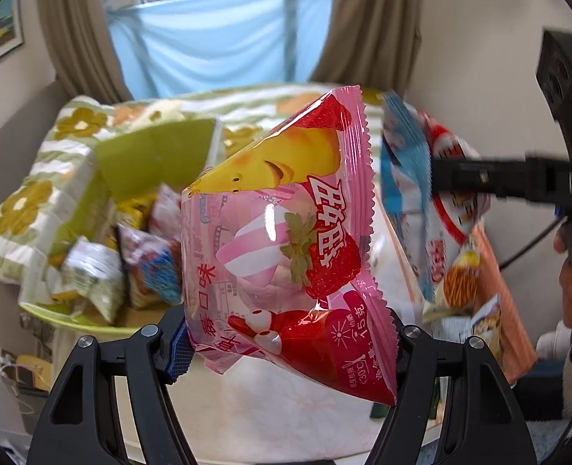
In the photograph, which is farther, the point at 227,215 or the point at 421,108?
the point at 421,108

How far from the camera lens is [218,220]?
2.99 inches

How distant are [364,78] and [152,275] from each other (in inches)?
58.31

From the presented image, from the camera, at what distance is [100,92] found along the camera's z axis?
969mm

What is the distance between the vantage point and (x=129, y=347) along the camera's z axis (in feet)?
0.220

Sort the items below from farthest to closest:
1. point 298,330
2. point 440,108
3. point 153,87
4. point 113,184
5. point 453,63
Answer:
1. point 153,87
2. point 440,108
3. point 453,63
4. point 113,184
5. point 298,330

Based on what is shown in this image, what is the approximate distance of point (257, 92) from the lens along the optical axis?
1049 mm

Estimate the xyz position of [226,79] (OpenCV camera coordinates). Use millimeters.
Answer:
(-382, -979, 1265)

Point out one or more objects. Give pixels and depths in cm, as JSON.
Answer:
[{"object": "open green carton", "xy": [155, 154], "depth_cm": 37.4}, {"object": "pink strawberry marshmallow bag", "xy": [282, 233], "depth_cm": 7.2}, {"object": "white table", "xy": [282, 419], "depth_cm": 22.5}]

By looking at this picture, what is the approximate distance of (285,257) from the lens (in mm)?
72

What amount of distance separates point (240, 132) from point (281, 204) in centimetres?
90.0

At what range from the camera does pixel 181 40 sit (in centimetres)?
99.1

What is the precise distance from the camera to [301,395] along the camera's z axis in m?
0.247

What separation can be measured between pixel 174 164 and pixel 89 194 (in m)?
0.182

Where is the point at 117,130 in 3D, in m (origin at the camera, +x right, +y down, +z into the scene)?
(-0.838, -0.503, 0.882)

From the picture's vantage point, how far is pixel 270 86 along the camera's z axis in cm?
108.8

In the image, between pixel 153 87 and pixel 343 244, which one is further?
pixel 153 87

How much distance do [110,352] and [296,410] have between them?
0.256m
